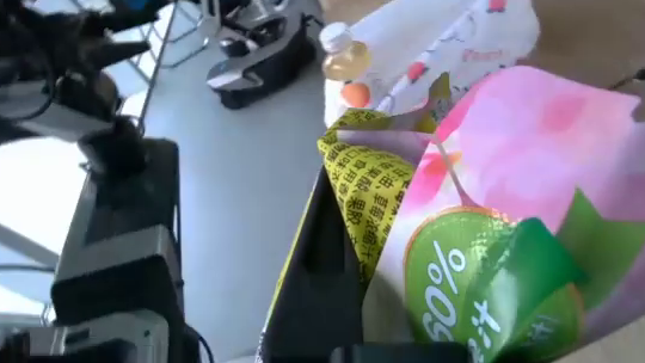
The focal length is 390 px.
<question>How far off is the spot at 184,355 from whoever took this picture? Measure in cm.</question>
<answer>46.8 centimeters</answer>
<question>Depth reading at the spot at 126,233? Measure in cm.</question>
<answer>53.3 centimeters</answer>
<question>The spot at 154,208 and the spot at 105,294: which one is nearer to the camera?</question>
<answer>The spot at 105,294</answer>
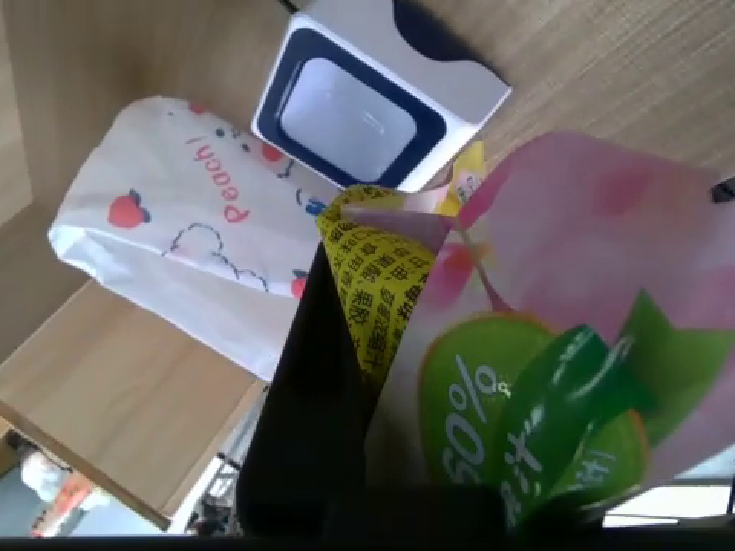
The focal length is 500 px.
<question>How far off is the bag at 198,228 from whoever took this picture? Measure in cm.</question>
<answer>34.1 centimeters</answer>
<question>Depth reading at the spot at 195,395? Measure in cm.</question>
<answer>77.3 centimeters</answer>
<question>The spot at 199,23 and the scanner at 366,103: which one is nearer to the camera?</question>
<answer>The scanner at 366,103</answer>
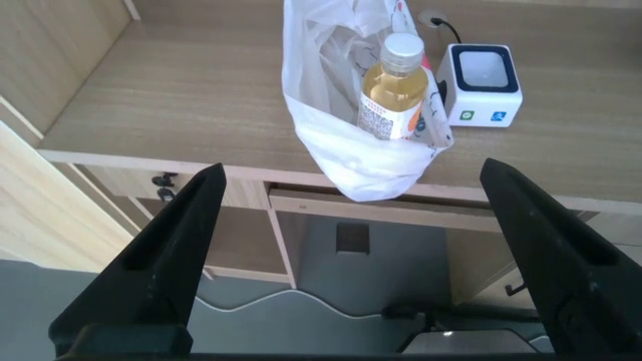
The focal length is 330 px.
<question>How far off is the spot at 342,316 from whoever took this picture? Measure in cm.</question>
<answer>99.5 centimeters</answer>
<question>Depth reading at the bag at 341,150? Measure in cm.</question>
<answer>36.7 centimeters</answer>
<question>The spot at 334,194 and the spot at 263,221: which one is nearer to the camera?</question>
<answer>The spot at 334,194</answer>
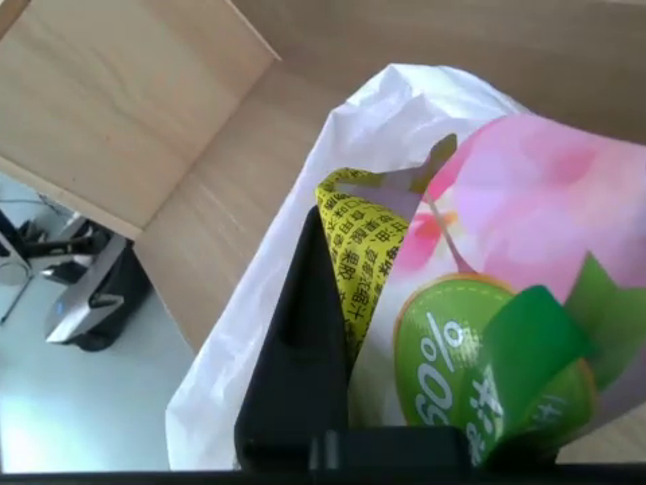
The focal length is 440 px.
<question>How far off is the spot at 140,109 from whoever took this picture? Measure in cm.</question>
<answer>53.2 centimeters</answer>
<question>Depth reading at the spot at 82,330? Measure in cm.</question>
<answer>159.1 centimeters</answer>
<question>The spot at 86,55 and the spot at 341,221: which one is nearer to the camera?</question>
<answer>The spot at 341,221</answer>
